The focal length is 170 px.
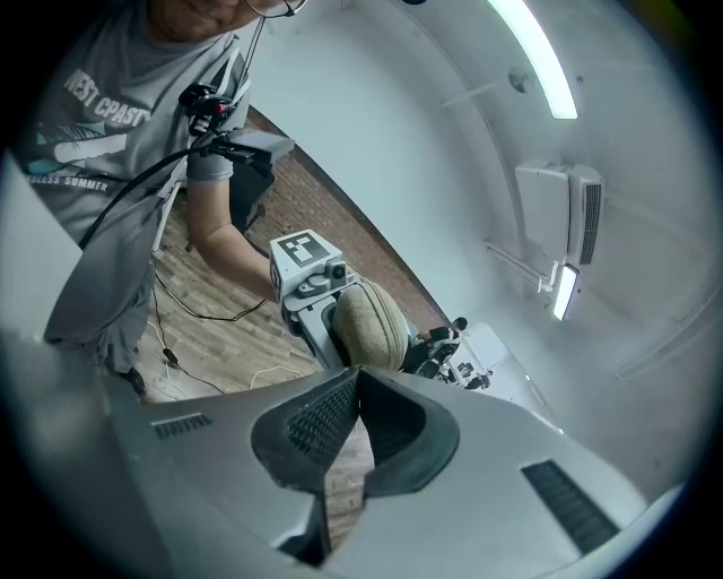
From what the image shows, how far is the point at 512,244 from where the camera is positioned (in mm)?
2600

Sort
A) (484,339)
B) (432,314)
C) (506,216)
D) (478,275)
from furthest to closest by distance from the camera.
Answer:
(484,339), (432,314), (478,275), (506,216)

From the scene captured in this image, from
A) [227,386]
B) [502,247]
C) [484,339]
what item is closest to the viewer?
[227,386]

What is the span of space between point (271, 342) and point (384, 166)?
2657mm

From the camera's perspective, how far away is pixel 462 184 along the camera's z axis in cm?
226.6

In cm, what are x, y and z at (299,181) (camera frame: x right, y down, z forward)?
(-84.0, -138.4, 202.2)

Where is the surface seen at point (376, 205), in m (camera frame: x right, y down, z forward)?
(0.215, -1.152, 2.354)

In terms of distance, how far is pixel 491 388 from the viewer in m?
6.280

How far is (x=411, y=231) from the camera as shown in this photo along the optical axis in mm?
2636

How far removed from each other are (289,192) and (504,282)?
5.066 metres

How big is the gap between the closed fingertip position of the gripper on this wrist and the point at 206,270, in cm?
228.7

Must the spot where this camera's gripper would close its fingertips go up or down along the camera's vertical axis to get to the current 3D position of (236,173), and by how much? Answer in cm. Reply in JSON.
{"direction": "up", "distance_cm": 137.2}

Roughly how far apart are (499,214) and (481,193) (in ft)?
1.880

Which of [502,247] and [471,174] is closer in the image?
[471,174]

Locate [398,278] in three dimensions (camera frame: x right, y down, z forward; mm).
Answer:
(695, -98, 3221)

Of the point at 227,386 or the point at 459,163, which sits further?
the point at 459,163

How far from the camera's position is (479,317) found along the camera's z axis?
4168 mm

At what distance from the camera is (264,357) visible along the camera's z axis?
1.557 m

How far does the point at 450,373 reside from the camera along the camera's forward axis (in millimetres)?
5773

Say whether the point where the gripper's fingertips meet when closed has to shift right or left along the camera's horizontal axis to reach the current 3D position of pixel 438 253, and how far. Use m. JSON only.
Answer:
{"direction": "right", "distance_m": 1.415}

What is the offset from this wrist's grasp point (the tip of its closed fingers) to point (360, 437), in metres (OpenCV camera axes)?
(-0.008, 1.874, 1.602)

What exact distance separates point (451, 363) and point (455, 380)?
31.47 inches

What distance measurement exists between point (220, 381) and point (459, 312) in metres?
4.661

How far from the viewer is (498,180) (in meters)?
2.004

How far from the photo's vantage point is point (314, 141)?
5.761 ft

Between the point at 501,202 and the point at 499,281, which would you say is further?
the point at 499,281

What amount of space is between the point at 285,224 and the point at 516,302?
5.519m
